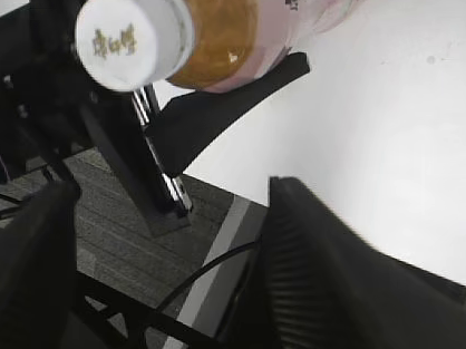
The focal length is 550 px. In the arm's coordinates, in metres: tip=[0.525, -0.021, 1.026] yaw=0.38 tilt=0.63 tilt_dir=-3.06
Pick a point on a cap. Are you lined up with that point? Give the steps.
Cap: pixel (133, 36)
Spot straight below the gripper: (407, 59)
Error right in the picture: about -0.038 m
Error up in the picture: about 0.035 m
Picture right, in the arm's axes = (cos(yaw), sin(yaw)) = (cos(0.38), sin(0.38)) = (0.929, 0.371)
Picture up, in the arm's axes = (-sin(yaw), cos(yaw)) = (-0.371, 0.929)
Move = error right * picture right + error up * picture up = -0.038 * (0.929, 0.371) + 0.035 * (-0.371, 0.929) = (-0.048, 0.018) m
Target = tip + move = (0.525, -0.021) + (-0.048, 0.018) = (0.477, -0.003) m
Distance to move = sqrt((-0.048)^2 + 0.018^2) = 0.051 m
Lined up (within 0.02 m)? 0.051 >= 0.02, so no
